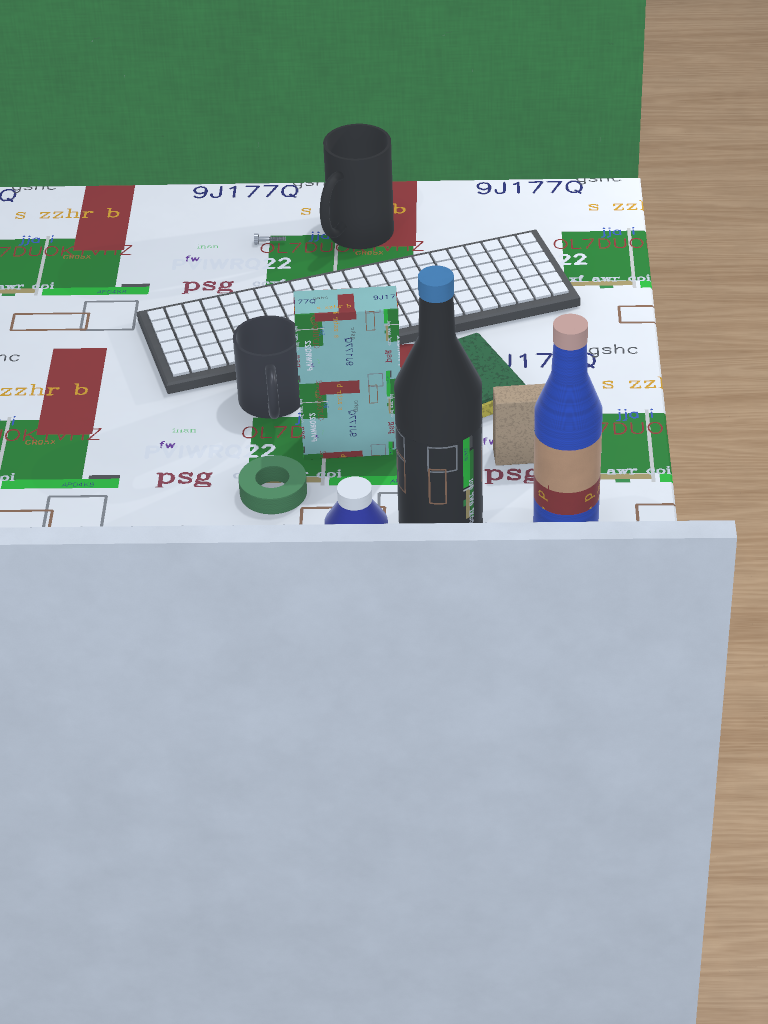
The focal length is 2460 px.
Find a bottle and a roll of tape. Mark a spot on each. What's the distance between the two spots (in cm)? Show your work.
Bottle: at (438, 416), depth ≈ 210.1 cm
Roll of tape: at (270, 473), depth ≈ 231.8 cm
Difference across the image ≈ 16.0 cm
Depth difference = 231.8 - 210.1 = 21.7 cm
Total distance = √(difference across the image² + depth difference²) = √(16.0² + 21.7²) = 27.0 cm
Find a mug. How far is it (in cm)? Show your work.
Pixel: (267, 366)
Opposite edges: (236, 369), (297, 365)
Size in the image = √((297 - 236)² + (369 - 365)²) = 61 px
Actual size ≈ 6.0 cm
Distance = focal length · actual size / size in the image = 2460 · 6.0 / 61 = 242.0 cm
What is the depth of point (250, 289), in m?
2.537
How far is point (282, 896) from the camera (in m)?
2.135
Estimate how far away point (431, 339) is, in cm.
207.7
